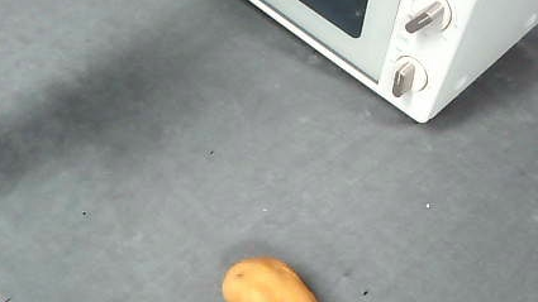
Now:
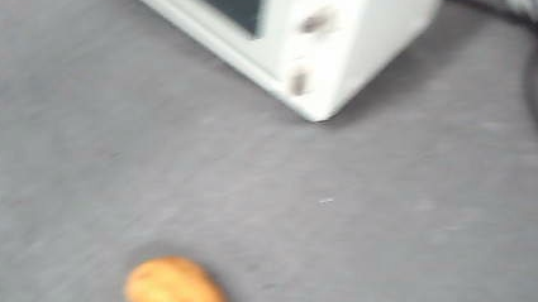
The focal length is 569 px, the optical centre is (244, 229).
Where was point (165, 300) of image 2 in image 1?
[260, 300]
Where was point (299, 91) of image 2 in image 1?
[399, 92]
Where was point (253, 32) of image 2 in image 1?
[354, 30]
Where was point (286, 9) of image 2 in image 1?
[397, 5]
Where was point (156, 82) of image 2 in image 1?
[254, 81]
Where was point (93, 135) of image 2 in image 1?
[190, 133]
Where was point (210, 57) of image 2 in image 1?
[309, 55]
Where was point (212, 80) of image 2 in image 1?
[310, 78]
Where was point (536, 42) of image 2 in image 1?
out of view
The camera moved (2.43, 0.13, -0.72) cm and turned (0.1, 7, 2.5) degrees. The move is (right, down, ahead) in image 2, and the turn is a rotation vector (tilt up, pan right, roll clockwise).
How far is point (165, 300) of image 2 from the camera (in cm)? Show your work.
Same point in image 1: (260, 300)
Lens distortion: small
Without the rotation = (260, 300) rotated by (-0.1, -7, -2.5) degrees = (193, 302)
Disparity in x = 193 - 165 = 28 px
Pixels from centre = 193 - 244 = -51 px
Depth = (focal length * move right - pixels from centre * move ahead) / disparity = (569 * 2.43 - (-51) * (-0.72)) / 28 = (1382.67 - 36.72) / 28 = 1345.95 / 28 = 48.1 cm
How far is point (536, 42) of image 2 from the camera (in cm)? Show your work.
Same point in image 1: out of view, so can't triangulate
Estimated depth ~ 72.7 cm
